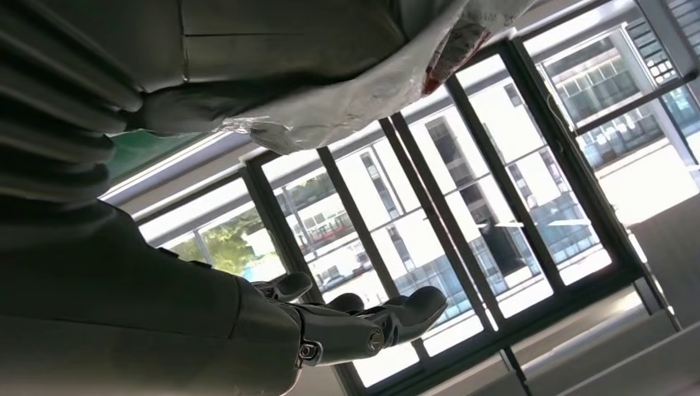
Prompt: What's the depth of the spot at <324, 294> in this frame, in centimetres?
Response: 310.0 cm

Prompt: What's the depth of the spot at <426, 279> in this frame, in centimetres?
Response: 312.7 cm

